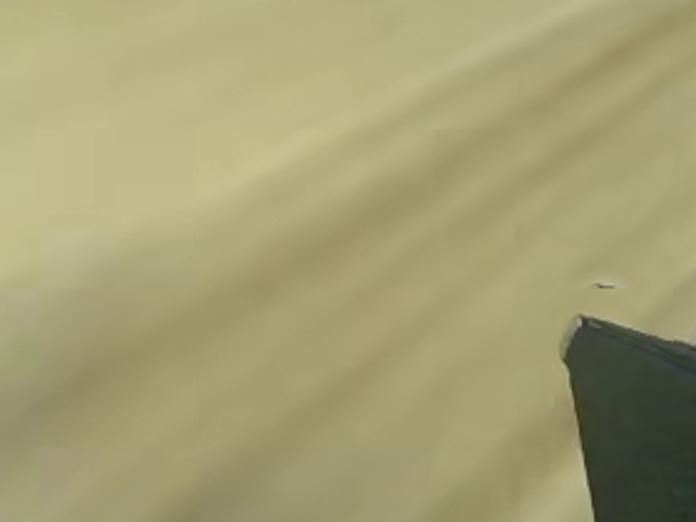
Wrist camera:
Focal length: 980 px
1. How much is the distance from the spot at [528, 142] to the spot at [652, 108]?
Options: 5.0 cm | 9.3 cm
5.0 cm
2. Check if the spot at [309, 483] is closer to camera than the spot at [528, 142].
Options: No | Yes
Yes
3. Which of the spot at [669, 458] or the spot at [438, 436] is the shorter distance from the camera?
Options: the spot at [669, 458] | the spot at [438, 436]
the spot at [669, 458]
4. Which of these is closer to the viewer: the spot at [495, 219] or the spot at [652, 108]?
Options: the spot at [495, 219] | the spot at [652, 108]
the spot at [495, 219]
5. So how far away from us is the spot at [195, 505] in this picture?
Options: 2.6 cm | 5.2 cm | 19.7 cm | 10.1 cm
19.7 cm
